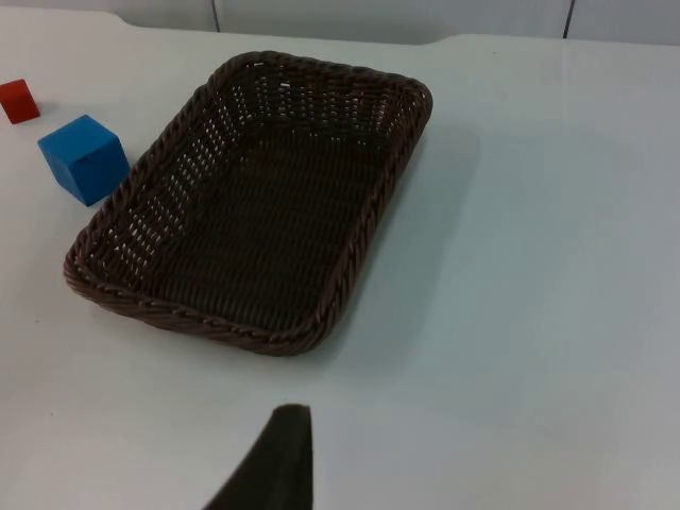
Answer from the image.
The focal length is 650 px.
### does point (266,414) sit closer to the lens than point (282,124) does
(yes/no)
yes

### How far from the camera would you say point (248,177) is?
56.8 centimetres

### does point (487,53) sit closer to the lens than point (343,231) does
(yes/no)
no

### What's the camera's distance to point (538,234)?
51.9 centimetres

### How far is point (302,393) from where the picture was taken?
43.4 centimetres

